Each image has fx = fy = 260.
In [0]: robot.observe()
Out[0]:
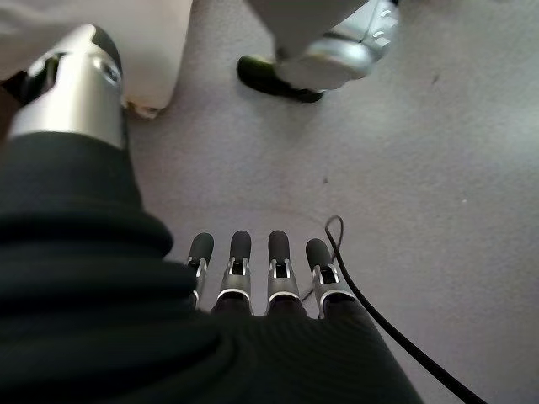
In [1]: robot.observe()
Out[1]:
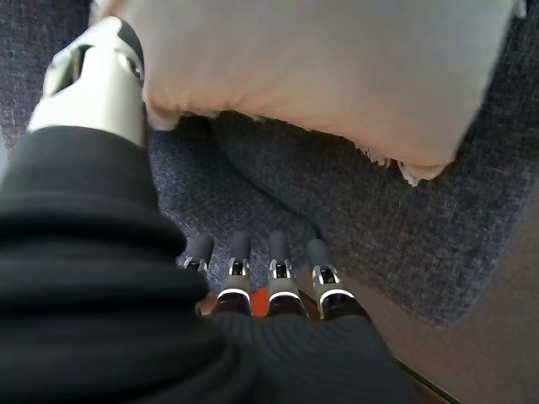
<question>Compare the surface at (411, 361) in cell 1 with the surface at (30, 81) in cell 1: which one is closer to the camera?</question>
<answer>surface at (30, 81) in cell 1</answer>
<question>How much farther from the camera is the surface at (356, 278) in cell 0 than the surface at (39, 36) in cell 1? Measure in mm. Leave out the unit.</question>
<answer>221</answer>
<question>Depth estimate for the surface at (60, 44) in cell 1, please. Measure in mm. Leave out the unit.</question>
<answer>374</answer>
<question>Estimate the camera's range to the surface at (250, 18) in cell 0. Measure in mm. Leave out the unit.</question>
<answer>503</answer>
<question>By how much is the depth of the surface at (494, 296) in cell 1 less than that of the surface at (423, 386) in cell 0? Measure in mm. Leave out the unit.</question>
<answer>115</answer>
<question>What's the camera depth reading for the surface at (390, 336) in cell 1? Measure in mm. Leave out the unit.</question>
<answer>663</answer>
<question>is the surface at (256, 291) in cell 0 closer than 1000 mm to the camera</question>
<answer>yes</answer>
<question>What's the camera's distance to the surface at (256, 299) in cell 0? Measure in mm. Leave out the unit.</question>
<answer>599</answer>
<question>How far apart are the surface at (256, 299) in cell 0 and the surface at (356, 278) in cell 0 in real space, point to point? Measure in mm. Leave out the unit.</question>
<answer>228</answer>
